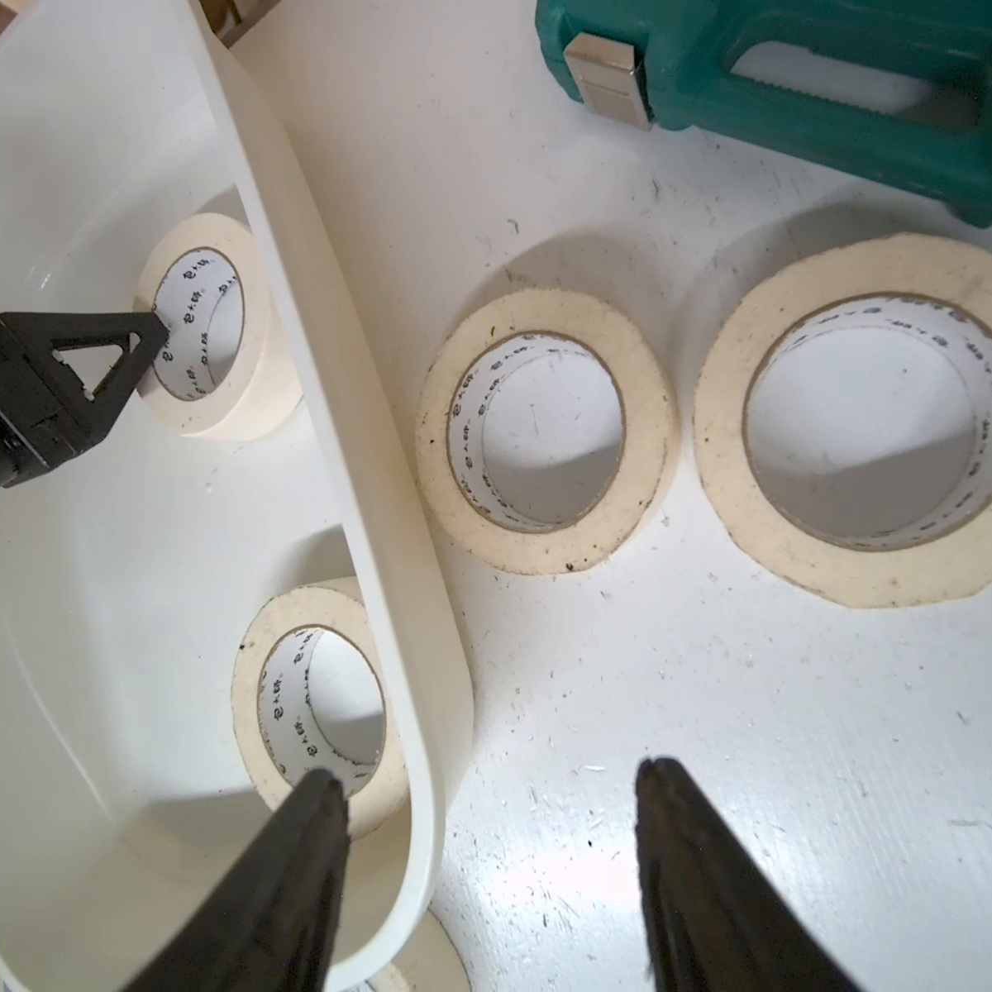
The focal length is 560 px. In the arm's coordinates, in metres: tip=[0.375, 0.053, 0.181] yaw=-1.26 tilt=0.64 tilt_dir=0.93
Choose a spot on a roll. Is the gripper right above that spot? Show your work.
Roll: at (923, 287)
Going straight down, the gripper lands at: (631, 624)
Offset right in the image ≈ 0.099 m
Offset up in the image ≈ 0.116 m
Image right, in the arm's axes = (cos(yaw), sin(yaw)) = (cos(-1.26), sin(-1.26)) = (0.306, -0.952)
Image up, in the arm's axes = (-sin(yaw), cos(yaw)) = (0.952, 0.306)
Move = offset right × image right + offset up × image up = 0.099 × (0.306, -0.952) + 0.116 × (0.952, 0.306) = (0.141, -0.059) m
New position = tip + move = (0.375, 0.053) + (0.141, -0.059) = (0.516, -0.006) m
Length of the move = √(0.141² + (-0.059)²) = 0.153 m
Lined up (within 0.02 m)? 0.153 ≥ 0.02, so no
